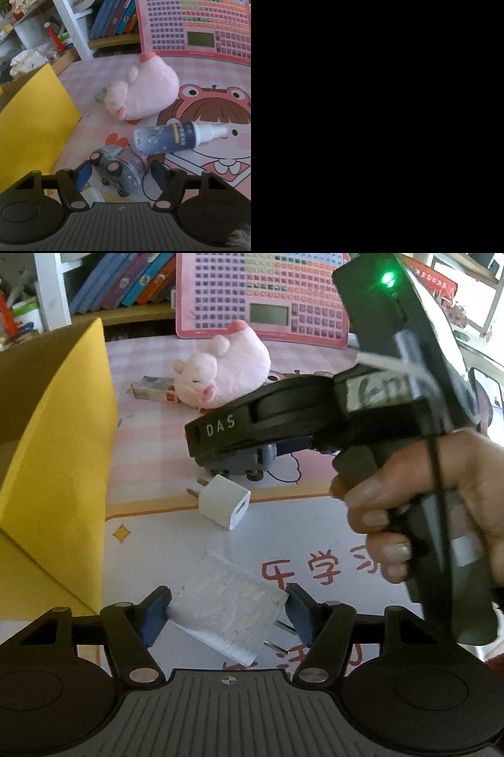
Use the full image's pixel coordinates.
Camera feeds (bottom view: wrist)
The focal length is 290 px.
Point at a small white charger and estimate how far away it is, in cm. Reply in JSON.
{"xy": [225, 507], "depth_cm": 20.1}
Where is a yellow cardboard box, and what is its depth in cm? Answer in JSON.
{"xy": [47, 470], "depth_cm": 11.7}
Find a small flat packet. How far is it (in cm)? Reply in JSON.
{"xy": [152, 389], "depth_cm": 29.8}
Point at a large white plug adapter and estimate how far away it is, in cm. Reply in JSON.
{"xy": [225, 616], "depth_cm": 12.4}
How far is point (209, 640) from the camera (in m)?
0.12
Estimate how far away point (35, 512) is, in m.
0.10
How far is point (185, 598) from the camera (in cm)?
12.8
